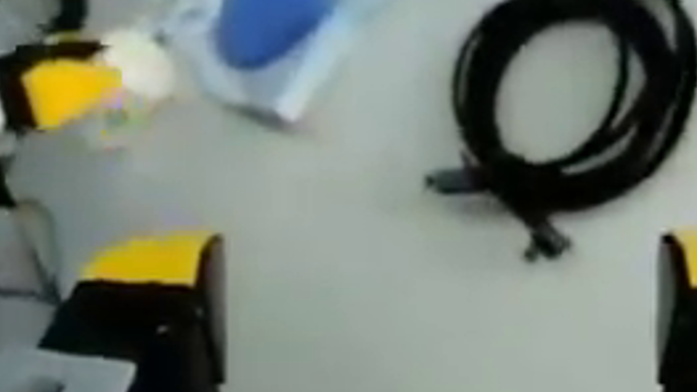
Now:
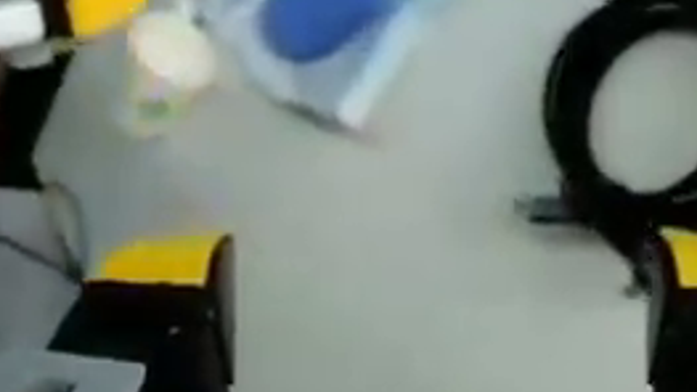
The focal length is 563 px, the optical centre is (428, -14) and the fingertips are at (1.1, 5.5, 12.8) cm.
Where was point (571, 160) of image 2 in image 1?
[477, 138]
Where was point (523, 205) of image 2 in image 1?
[433, 180]
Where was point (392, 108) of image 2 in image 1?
[327, 105]
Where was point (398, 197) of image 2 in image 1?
[332, 184]
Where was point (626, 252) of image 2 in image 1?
[526, 218]
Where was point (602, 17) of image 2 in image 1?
[508, 12]
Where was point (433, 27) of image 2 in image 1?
[362, 32]
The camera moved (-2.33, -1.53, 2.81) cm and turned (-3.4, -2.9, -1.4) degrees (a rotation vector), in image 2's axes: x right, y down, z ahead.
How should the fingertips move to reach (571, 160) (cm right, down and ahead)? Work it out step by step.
In image 1: (477, 138)
Lens distortion: too large to triangulate
Depth ≈ 19.6 cm
Right of the camera ≈ 5.2 cm
Down from the camera ≈ 6.4 cm
Offset = (right, down, depth) − fingertips = (5.2, 6.4, 19.6) − (1.1, 5.5, 12.8) = (4.1, 0.9, 6.8) cm
Between the fingers? no
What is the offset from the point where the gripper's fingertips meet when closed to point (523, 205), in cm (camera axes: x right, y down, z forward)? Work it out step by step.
In image 1: (433, 180)
Lens distortion: too large to triangulate
Depth ≈ 19.2 cm
Right of the camera ≈ 3.4 cm
Down from the camera ≈ 8.0 cm
Offset = (right, down, depth) − fingertips = (3.4, 8.0, 19.2) − (1.1, 5.5, 12.8) = (2.3, 2.5, 6.4) cm
Between the fingers? no
